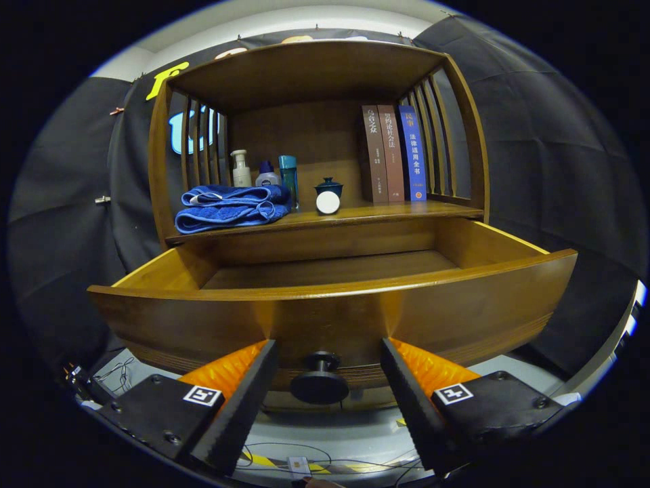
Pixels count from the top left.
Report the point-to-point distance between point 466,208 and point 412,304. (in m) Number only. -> 0.301
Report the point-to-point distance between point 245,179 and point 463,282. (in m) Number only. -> 0.508
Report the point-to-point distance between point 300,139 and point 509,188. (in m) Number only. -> 0.816
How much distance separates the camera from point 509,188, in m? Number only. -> 0.634
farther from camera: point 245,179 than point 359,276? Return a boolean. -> true
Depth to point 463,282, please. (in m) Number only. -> 0.114
